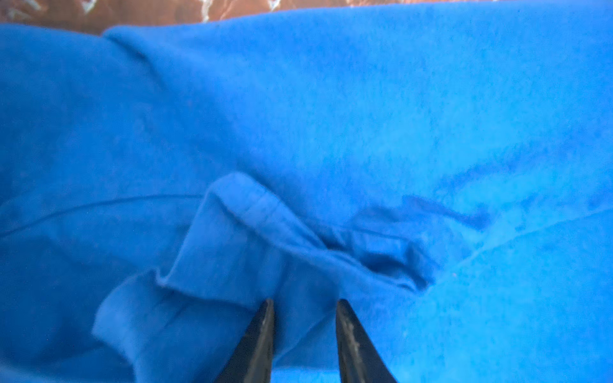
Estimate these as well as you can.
**Question:** How far is the point at (244, 340) away from the point at (350, 31) (millimeters)?
**Answer:** About 120 mm.

**Question:** Does the point at (244, 340) appear deeper in the image than the point at (350, 31)?
**Answer:** No.

**Question:** Please tell me the depth of the point at (450, 288) as seen from the camera. Report lengths in millimeters.
**Answer:** About 102 mm.

**Question:** Checking: how far is the point at (325, 281) from my camera right now (millimeters)?
**Answer:** About 94 mm.

**Question:** What's the distance to the point at (108, 60) from the camera position (millimeters)?
**Answer:** About 88 mm.

**Question:** How far off is the point at (108, 60) from the point at (481, 110) (millimeters)?
**Answer:** About 164 mm.

**Question:** What depth would a depth sensor at the camera report for the point at (378, 62) (millimeters)?
**Answer:** About 96 mm.

**Question:** What's the camera's distance to the point at (481, 110) (millimeters)?
**Answer:** About 100 mm.

